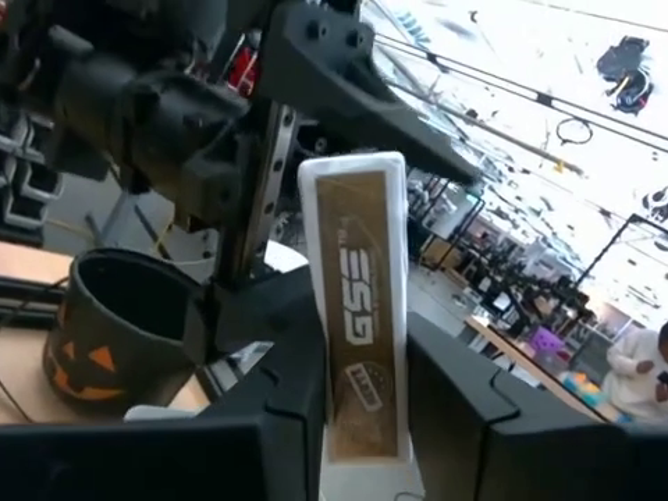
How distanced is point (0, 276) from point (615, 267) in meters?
4.589

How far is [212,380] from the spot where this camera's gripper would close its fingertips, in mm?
565

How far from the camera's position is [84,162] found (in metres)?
0.244

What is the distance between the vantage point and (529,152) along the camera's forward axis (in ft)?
15.154

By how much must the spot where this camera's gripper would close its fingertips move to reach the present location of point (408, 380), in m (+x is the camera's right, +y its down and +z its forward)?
(0.008, 0.007, -0.019)

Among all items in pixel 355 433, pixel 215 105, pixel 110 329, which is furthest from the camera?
pixel 110 329

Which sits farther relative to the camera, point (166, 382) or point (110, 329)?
point (166, 382)

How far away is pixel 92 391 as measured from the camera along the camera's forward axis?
0.429m

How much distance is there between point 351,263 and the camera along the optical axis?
0.095 metres

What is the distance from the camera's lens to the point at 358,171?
0.092 m

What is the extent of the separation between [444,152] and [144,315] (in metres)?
0.504

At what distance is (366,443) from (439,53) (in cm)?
546.4

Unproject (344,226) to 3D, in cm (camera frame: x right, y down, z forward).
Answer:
(0.2, -0.5, 9.3)

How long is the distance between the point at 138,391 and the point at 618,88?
4809mm

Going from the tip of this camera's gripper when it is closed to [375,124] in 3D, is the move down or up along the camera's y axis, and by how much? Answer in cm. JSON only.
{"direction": "up", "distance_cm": 5.9}

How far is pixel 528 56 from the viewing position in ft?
14.705

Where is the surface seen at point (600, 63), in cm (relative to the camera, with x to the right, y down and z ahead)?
(241.0, -169.5, 413.5)

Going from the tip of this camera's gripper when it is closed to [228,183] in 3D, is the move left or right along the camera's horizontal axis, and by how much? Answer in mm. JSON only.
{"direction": "left", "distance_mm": 50}

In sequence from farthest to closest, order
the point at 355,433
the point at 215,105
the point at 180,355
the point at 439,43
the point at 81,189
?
1. the point at 439,43
2. the point at 81,189
3. the point at 180,355
4. the point at 215,105
5. the point at 355,433

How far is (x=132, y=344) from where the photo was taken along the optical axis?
0.411 metres

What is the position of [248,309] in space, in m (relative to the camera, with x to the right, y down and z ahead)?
(-0.036, 0.025, 0.186)

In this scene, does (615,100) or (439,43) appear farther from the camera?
(439,43)

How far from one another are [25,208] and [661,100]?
4.718 meters

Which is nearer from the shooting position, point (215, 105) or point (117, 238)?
point (215, 105)

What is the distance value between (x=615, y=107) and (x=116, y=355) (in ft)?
15.716

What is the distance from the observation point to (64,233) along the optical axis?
2376 millimetres

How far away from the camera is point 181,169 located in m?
0.189
